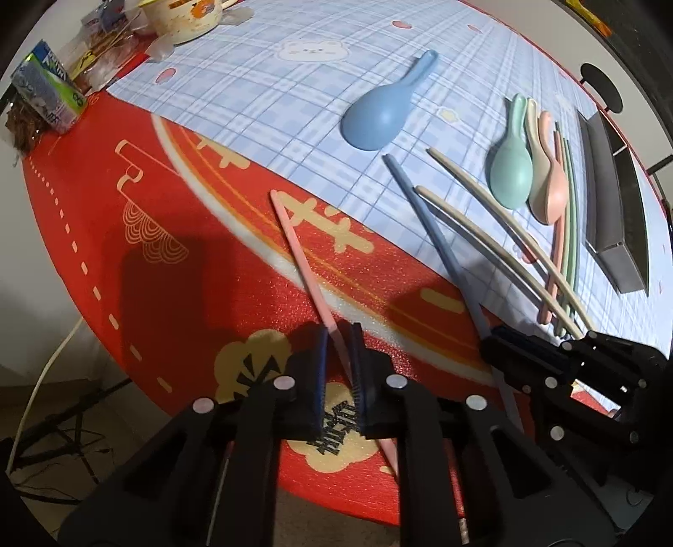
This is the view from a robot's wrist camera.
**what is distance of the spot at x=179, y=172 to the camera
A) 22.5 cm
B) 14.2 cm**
B

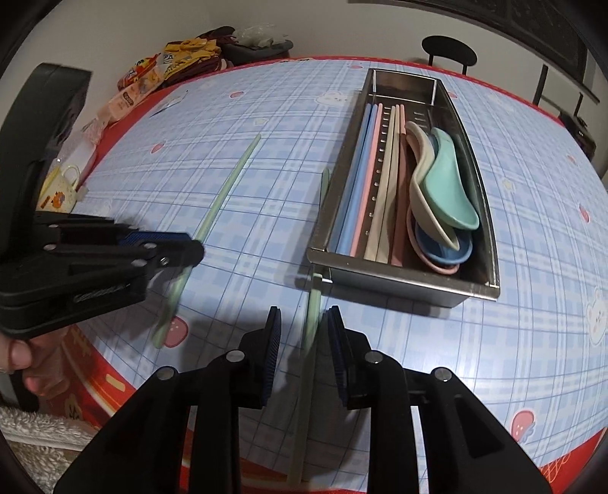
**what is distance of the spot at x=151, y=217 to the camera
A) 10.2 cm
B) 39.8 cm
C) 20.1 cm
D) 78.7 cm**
C

